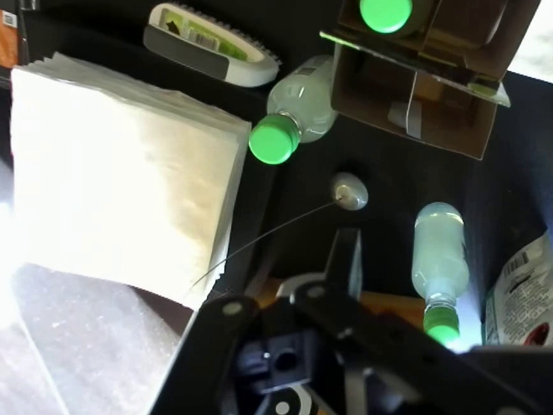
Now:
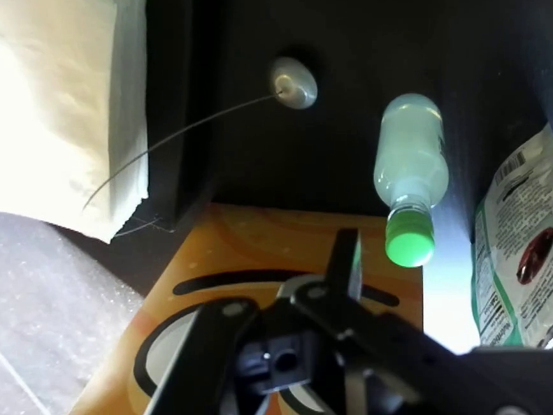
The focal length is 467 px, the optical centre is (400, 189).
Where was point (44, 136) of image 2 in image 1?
[166, 228]
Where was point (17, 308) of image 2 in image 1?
[85, 356]
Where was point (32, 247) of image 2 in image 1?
[111, 305]
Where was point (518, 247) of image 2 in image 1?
[521, 335]
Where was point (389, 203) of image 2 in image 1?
[424, 297]
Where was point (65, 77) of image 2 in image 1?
[191, 189]
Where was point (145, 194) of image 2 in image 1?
[222, 270]
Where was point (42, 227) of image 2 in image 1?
[124, 289]
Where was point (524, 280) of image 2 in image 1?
hidden
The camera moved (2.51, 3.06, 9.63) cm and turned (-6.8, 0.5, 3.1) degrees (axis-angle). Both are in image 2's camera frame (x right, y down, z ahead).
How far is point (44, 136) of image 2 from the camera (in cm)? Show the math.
Same point in image 1: (166, 228)
Lens distortion: small
Without the rotation = (166, 228) rotated by (6.8, -0.5, -3.1) degrees = (163, 185)
Parallax in x = 163 - 44 = 119 px
Pixels from centre = 163 - 400 = -237 px
Depth = (focal length × move right - pixels from centre × move ahead) / parallax = (467 × 2.51 - (-237) × 9.63) / 119 = (1172.17 - (-2282.31)) / 119 = 3454.48 / 119 = 29.0 cm
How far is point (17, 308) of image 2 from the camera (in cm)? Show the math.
Same point in image 1: (85, 356)
Lens distortion: small
Without the rotation = (85, 356) rotated by (6.8, -0.5, -3.1) degrees = (98, 313)
Parallax in x = 98 - 17 = 81 px
Pixels from centre = 98 - 400 = -302 px
Depth = (focal length × move right - pixels from centre × move ahead) / parallax = (467 × 2.51 - (-302) × 9.63) / 81 = (1172.17 - (-2908.26)) / 81 = 4080.43 / 81 = 50.4 cm
